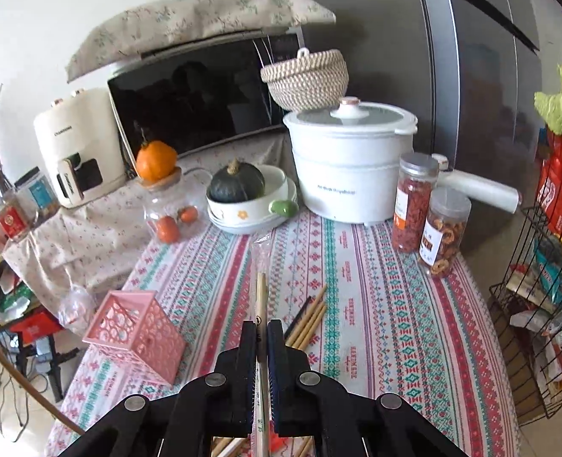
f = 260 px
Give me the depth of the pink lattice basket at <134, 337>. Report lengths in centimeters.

20.2

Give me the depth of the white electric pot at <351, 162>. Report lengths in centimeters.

36.7

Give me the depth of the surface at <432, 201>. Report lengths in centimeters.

28.6

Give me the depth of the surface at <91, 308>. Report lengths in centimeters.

54.7

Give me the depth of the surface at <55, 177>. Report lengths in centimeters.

48.2

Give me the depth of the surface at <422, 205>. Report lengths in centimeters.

32.1

